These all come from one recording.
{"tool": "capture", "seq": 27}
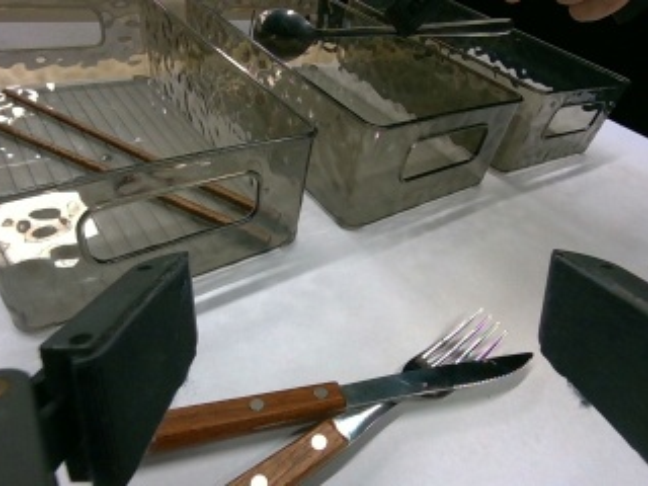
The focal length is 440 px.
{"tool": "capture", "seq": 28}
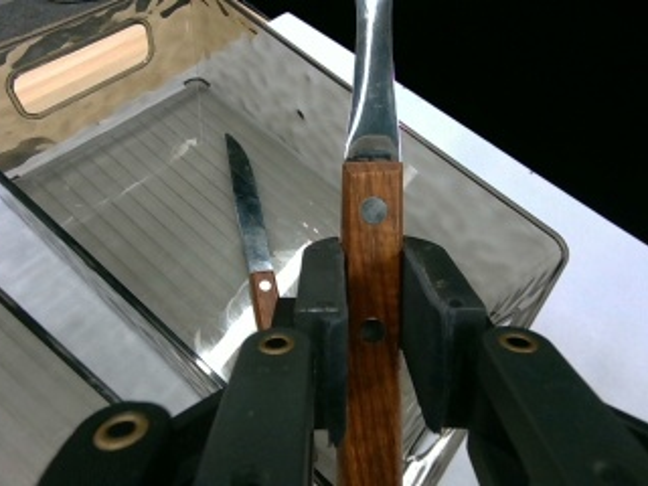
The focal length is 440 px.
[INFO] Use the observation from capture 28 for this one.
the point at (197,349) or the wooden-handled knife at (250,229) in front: The point at (197,349)
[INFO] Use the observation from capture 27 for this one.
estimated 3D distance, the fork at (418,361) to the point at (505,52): 43.4 cm
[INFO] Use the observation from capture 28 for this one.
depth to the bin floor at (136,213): 25.9 cm
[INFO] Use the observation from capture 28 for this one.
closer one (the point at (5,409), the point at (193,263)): The point at (5,409)
